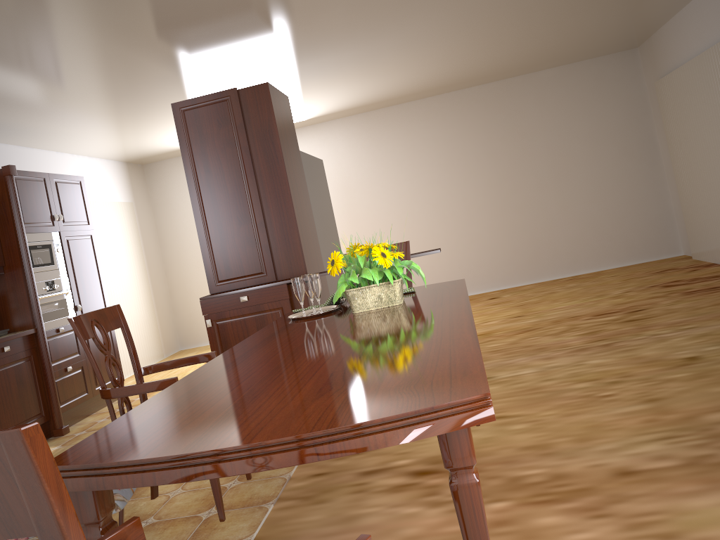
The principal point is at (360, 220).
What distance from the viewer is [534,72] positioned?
7.37 metres

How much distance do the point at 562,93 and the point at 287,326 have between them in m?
6.13

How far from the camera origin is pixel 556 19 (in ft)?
17.3

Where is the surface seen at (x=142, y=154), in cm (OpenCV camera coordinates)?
(-258, -78, 737)

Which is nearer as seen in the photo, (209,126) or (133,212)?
(209,126)

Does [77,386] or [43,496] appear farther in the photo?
[77,386]

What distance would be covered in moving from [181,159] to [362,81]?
3097 mm

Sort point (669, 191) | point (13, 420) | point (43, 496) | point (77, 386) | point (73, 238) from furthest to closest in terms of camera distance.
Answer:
point (669, 191), point (73, 238), point (77, 386), point (13, 420), point (43, 496)

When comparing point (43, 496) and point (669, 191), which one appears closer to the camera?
point (43, 496)

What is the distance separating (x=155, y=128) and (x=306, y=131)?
6.93 ft

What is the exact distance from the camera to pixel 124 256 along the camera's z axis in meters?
7.16

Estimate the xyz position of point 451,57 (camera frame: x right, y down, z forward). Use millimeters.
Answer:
(861, -1530, 5836)

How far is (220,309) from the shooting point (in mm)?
4269

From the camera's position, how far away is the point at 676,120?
6340mm

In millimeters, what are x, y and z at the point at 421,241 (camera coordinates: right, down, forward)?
(751, 260, 7591)

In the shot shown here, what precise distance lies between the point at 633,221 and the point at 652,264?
0.56m

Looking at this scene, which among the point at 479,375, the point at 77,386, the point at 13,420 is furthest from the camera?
the point at 77,386

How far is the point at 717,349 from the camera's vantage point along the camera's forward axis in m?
3.40

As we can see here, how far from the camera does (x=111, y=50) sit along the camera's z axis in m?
3.88

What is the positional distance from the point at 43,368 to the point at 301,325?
11.1ft

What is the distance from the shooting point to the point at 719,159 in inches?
219

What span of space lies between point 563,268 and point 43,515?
24.3 ft

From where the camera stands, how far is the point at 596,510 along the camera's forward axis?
1990mm
